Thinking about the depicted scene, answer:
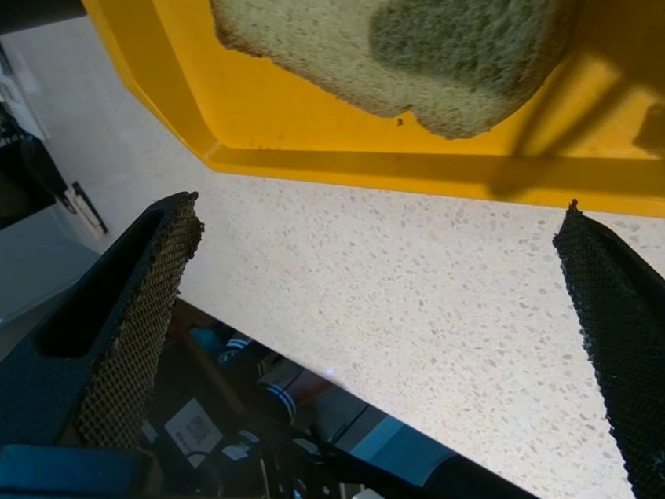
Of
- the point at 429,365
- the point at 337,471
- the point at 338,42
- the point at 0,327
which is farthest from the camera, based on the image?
the point at 0,327

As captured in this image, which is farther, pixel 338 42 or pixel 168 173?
pixel 168 173

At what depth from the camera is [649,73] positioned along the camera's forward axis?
13.1 cm

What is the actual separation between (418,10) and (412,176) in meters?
0.075

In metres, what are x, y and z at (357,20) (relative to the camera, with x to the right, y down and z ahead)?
(0.007, -0.068, 0.149)

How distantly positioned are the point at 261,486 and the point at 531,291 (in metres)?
0.605

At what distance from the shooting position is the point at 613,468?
219 millimetres

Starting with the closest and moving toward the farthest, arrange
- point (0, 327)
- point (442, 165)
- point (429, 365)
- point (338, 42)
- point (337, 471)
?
point (338, 42) → point (442, 165) → point (429, 365) → point (337, 471) → point (0, 327)

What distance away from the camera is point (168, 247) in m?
0.104

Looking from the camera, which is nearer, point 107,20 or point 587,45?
point 587,45

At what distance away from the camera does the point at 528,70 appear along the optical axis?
118mm

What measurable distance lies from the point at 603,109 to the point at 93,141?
0.506m

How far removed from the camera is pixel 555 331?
205 millimetres

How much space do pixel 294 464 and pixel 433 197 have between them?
0.537 meters

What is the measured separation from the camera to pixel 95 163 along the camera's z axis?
0.565m

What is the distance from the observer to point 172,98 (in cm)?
31.5

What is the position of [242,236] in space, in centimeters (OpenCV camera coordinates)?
(-6.9, -1.0, 38.5)

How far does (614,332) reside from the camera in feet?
0.326

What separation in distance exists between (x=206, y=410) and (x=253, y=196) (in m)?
0.660

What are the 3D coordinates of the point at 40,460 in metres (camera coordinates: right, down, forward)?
(-0.034, 0.025, 0.058)

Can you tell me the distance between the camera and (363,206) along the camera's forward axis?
25.6cm

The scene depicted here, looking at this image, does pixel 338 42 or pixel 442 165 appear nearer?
pixel 338 42

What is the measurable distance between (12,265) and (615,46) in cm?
165.8
